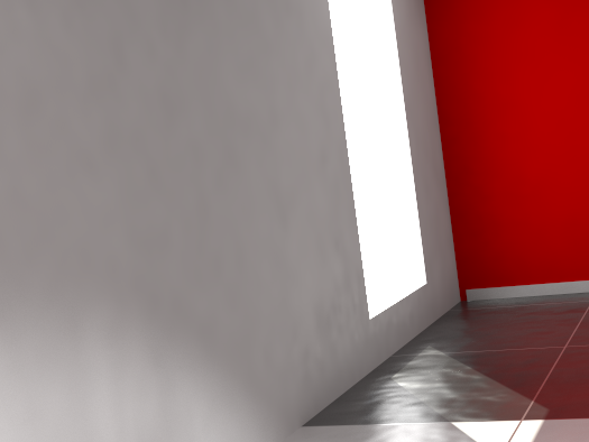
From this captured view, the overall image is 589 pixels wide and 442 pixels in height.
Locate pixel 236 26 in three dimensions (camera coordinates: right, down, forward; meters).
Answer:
(-0.27, -0.92, 4.72)

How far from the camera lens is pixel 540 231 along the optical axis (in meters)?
7.73

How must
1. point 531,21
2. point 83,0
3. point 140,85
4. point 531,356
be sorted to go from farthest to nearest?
point 531,21 → point 531,356 → point 140,85 → point 83,0

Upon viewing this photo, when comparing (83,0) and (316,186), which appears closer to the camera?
(83,0)

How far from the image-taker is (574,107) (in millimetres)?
7529

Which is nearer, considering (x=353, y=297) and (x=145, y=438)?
(x=145, y=438)

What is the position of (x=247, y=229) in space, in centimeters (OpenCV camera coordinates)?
(-22, 4, 461)

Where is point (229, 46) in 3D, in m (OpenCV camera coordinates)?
(-0.30, -0.81, 4.63)

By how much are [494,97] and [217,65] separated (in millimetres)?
3795

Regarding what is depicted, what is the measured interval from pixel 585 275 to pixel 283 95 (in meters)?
3.56

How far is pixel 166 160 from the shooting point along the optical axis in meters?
4.02

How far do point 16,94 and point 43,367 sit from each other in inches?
34.1

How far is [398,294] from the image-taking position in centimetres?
686

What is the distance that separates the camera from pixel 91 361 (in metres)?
3.43

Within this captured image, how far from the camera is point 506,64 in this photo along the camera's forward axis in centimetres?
770

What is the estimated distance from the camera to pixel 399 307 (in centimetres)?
657

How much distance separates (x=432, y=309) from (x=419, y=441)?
292 cm

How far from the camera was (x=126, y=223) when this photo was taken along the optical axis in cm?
370

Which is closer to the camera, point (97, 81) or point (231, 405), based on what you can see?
point (97, 81)

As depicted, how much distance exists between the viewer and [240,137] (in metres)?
4.65

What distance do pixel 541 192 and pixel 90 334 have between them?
5045mm

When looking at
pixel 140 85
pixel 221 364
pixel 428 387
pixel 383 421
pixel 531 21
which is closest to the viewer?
pixel 140 85

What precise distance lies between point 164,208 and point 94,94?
572mm
